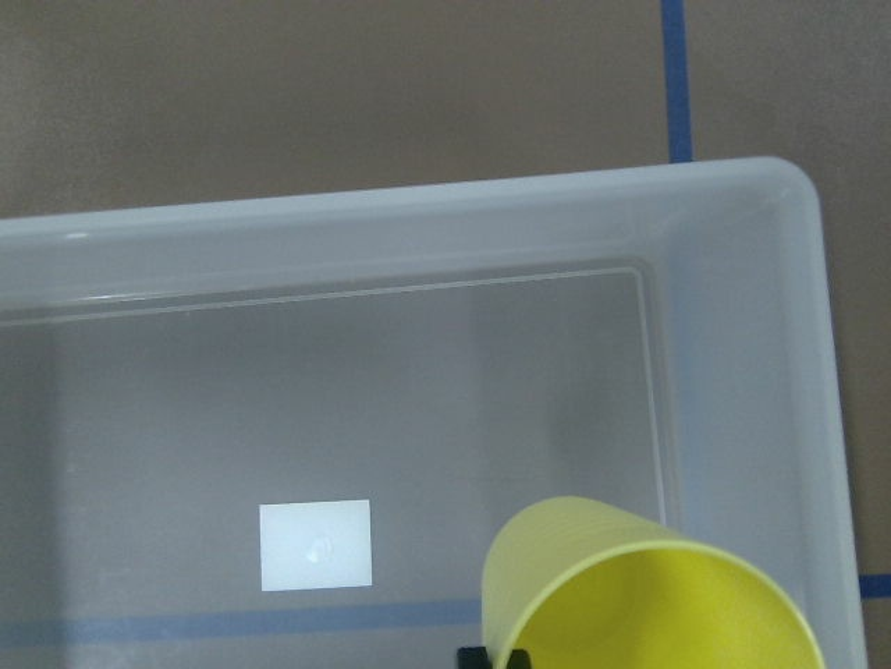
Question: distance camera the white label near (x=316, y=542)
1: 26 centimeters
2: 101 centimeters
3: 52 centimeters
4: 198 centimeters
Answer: 1

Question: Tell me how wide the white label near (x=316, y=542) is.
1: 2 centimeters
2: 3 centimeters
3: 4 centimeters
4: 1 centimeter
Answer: 3

